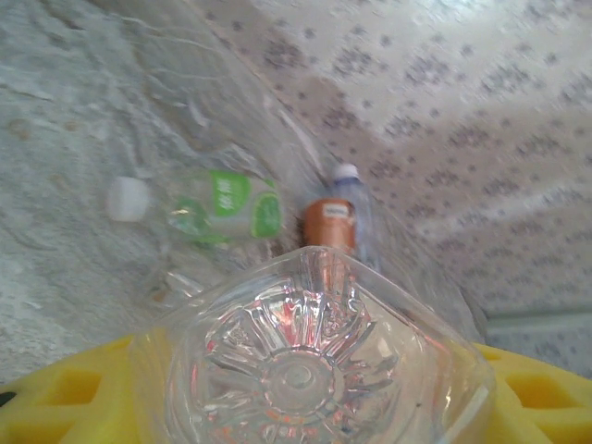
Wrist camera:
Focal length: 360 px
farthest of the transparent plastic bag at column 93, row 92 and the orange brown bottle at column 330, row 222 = the orange brown bottle
